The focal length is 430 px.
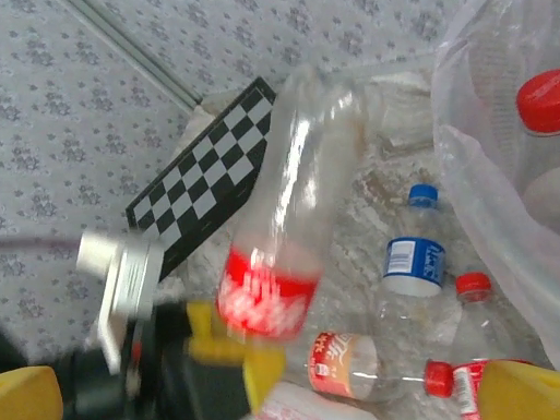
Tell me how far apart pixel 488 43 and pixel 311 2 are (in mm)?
465

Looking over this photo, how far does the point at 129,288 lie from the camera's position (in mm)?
244

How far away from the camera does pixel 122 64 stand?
2.788ft

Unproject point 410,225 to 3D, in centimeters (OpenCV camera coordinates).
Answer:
(15.1, 1.8, 49.6)

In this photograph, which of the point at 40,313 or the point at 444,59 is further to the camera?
the point at 40,313

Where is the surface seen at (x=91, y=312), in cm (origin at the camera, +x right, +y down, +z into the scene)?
(-37.6, 20.4, 82.5)

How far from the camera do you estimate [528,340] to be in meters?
0.376

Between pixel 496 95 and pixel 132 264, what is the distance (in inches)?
8.48

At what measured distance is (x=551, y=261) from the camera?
139 millimetres

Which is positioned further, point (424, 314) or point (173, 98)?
point (173, 98)

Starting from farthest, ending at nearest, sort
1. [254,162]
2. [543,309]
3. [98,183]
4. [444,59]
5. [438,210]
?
[98,183]
[254,162]
[438,210]
[444,59]
[543,309]

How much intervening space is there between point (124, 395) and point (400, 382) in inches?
11.08

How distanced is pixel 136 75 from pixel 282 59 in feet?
1.062

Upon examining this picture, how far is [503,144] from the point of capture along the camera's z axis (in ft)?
0.772

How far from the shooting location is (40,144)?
0.741m

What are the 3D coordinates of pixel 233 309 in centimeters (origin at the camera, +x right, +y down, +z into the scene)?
(-2.9, 6.2, 26.2)

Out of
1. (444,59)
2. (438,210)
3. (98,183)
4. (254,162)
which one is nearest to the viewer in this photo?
(444,59)

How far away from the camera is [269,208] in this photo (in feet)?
0.844

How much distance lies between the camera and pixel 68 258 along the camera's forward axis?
0.787m

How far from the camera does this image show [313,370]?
1.359 ft

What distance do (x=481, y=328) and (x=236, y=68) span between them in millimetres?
629

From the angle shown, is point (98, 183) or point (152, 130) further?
point (152, 130)

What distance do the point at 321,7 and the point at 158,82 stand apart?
0.428 m
